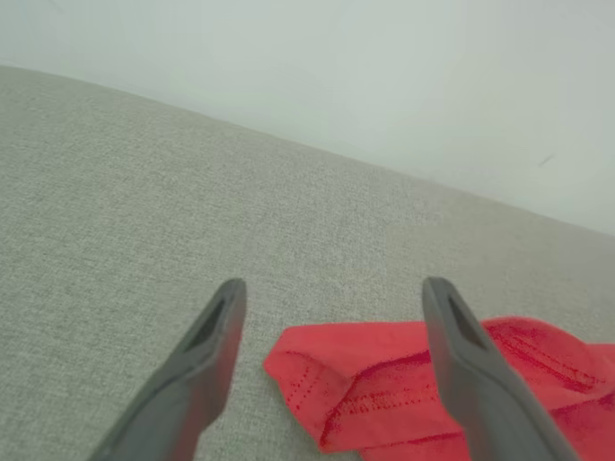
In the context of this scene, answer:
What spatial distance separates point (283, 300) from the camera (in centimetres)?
21.0

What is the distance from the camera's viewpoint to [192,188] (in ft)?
0.888

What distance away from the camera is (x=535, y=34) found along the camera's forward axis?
0.439 meters

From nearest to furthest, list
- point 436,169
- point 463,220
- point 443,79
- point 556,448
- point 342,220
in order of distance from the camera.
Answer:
1. point 556,448
2. point 342,220
3. point 463,220
4. point 443,79
5. point 436,169

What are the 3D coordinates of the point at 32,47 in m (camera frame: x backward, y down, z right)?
(-0.509, -0.202, -0.305)

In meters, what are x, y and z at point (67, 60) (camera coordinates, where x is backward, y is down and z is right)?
(-0.513, -0.189, -0.268)

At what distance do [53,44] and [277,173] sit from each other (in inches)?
14.37

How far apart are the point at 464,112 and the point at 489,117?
0.029 m

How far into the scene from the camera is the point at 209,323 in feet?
0.304

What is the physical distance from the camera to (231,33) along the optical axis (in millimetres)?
478

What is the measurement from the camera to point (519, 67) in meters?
0.458

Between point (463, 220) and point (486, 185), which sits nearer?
point (463, 220)

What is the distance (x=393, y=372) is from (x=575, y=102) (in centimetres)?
44.3

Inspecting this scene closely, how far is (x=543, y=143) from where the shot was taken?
0.496m

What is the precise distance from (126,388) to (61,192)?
132mm

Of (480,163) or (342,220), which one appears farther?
(480,163)

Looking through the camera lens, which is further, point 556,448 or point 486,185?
point 486,185

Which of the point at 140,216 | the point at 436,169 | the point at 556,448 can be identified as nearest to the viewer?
the point at 556,448

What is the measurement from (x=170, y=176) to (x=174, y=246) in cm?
6.7

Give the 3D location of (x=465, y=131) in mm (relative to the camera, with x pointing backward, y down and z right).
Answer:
(-501, -113, 180)

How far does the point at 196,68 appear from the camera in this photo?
50.1 centimetres

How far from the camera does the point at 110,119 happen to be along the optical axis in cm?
32.3

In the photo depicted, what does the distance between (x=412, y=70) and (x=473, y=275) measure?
0.954 feet
